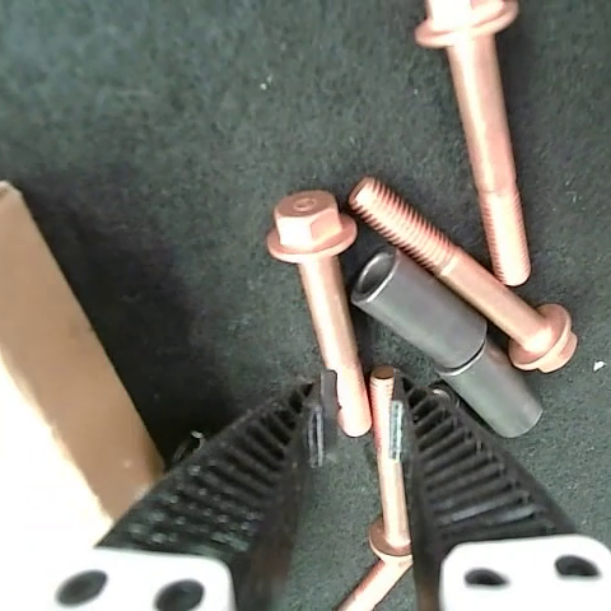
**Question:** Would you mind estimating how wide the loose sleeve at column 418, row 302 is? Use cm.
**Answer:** Approximately 2.0 cm.

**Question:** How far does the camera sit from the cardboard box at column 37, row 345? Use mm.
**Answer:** Approximately 140 mm.

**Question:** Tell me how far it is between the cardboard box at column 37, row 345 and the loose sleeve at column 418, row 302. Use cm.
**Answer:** Approximately 9.6 cm.

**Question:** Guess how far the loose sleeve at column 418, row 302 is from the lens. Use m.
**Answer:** Approximately 0.162 m.

